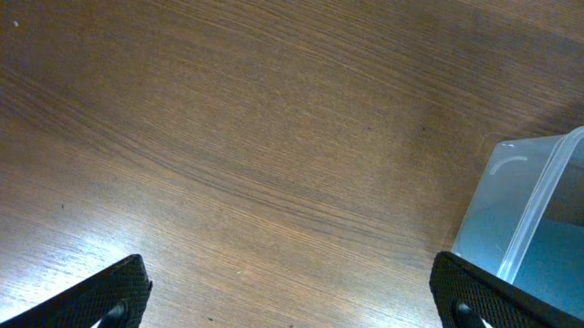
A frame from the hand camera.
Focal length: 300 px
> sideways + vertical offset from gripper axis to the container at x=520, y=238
157 mm to the right / 61 mm down
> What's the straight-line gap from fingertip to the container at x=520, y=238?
190 mm
